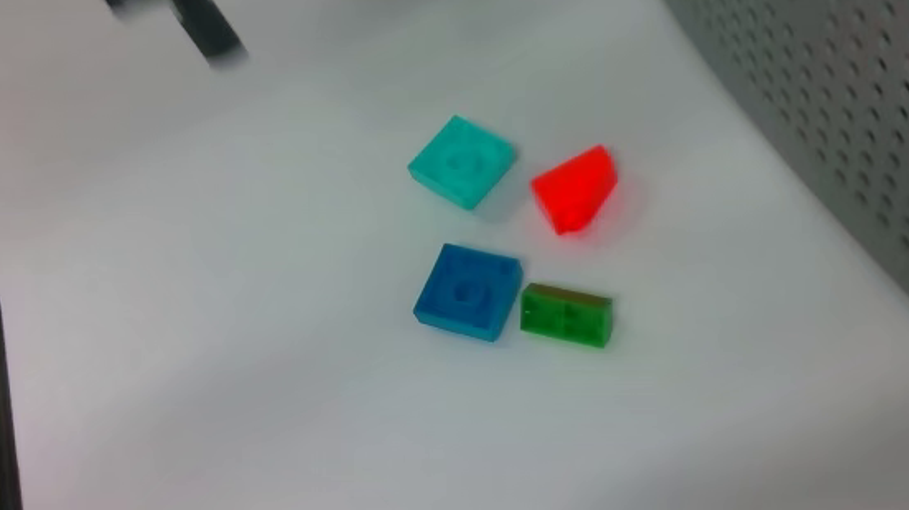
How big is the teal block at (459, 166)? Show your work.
Real size ~ 3.4 cm
Edge pixels: (437, 193), (488, 131)
Size in pixels = sqrt((488 - 437)**2 + (193 - 131)**2) = 80 px
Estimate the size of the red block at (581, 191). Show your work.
Real size ~ 3.3 cm
Edge pixels: (542, 212), (616, 173)
Size in pixels = sqrt((616 - 542)**2 + (212 - 173)**2) = 84 px
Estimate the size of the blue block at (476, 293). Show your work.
Real size ~ 3.4 cm
Edge pixels: (429, 277), (512, 305)
Size in pixels = sqrt((512 - 429)**2 + (305 - 277)**2) = 88 px
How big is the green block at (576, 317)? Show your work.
Real size ~ 3.4 cm
Edge pixels: (521, 306), (611, 324)
Size in pixels = sqrt((611 - 521)**2 + (324 - 306)**2) = 92 px
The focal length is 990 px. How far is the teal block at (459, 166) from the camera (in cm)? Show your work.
Depth = focal length * real size / size in pixels = 990 * 3.4 / 80 = 42.1 cm
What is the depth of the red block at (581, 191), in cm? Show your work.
Depth = focal length * real size / size in pixels = 990 * 3.3 / 84 = 38.9 cm
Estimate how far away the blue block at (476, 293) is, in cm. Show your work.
Depth = focal length * real size / size in pixels = 990 * 3.4 / 88 = 38.2 cm
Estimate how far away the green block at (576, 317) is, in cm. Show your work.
Depth = focal length * real size / size in pixels = 990 * 3.4 / 92 = 36.6 cm
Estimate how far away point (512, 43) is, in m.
0.448
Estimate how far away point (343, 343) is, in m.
0.382
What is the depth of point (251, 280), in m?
0.411
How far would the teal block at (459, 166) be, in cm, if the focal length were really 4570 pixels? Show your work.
Depth = focal length * real size / size in pixels = 4570 * 3.4 / 80 = 194.2 cm
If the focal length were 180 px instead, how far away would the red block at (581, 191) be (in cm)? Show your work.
Depth = focal length * real size / size in pixels = 180 * 3.3 / 84 = 7.1 cm
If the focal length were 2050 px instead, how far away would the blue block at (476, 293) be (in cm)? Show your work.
Depth = focal length * real size / size in pixels = 2050 * 3.4 / 88 = 79.2 cm
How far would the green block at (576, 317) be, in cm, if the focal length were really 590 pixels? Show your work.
Depth = focal length * real size / size in pixels = 590 * 3.4 / 92 = 21.8 cm
